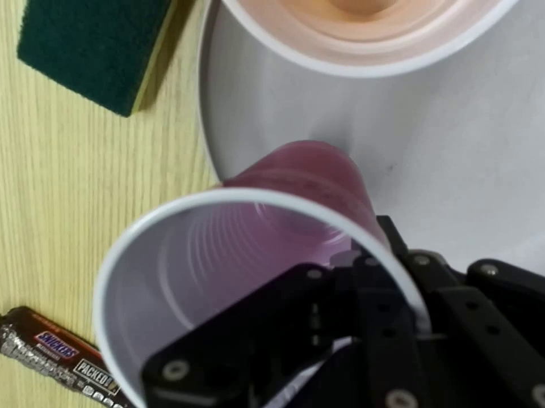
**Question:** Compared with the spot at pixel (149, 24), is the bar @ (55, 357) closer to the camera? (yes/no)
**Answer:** no

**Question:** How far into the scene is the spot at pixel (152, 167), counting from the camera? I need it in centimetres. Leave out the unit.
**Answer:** 27.3

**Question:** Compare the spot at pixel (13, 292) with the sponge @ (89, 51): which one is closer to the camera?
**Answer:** sponge @ (89, 51)

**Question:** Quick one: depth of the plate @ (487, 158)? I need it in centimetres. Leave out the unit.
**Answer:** 23.0

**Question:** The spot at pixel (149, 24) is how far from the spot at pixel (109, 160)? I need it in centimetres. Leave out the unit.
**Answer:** 9.4

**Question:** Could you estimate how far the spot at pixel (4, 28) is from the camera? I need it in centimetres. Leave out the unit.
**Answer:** 26.0

